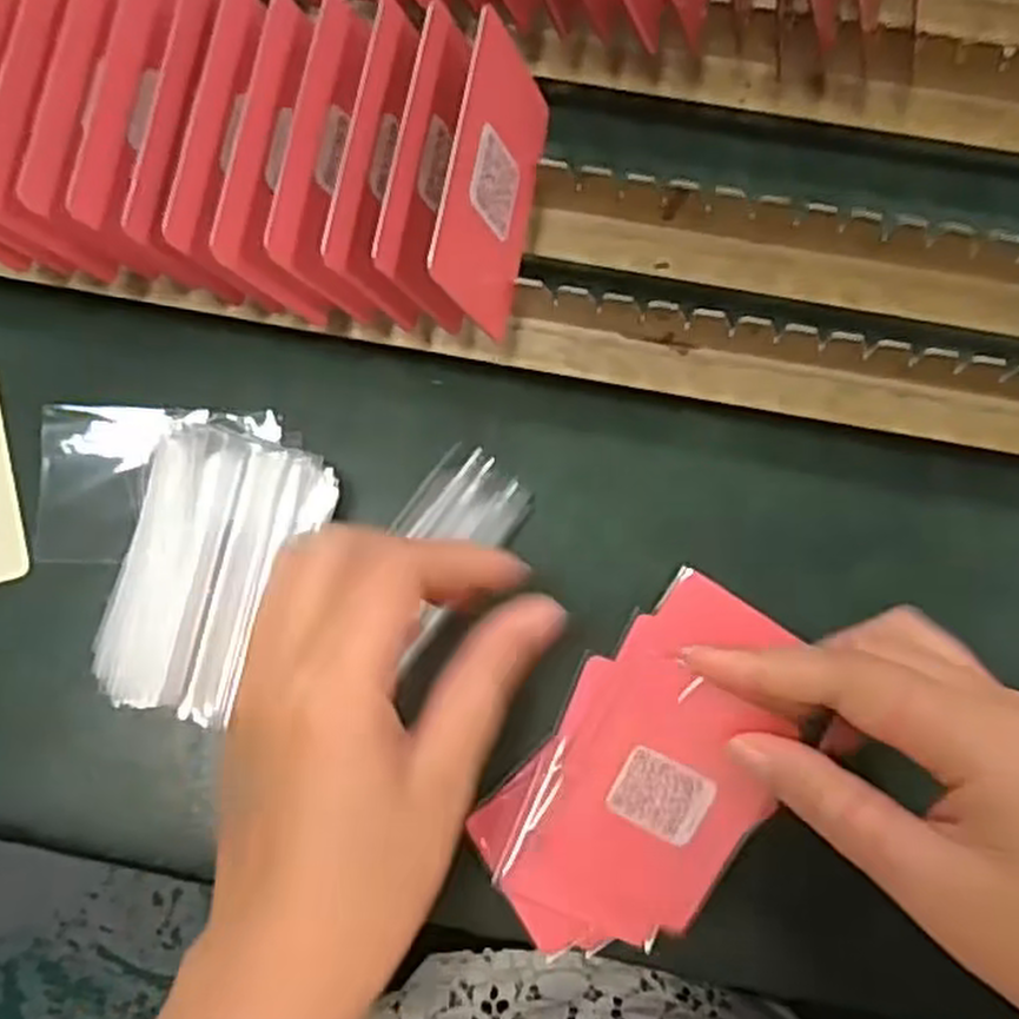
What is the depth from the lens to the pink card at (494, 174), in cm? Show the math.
Edge pixels: (486, 8), (501, 341)
Physical size parallel to the image plane ≈ 10.4 cm
Size in pixels = √((501 - 486)² + (341 - 8)²) = 333 px
Focal length ≈ 930 px
Depth = focal length × physical size / size in pixels = 930 × 10.4 / 333 = 29.0 cm
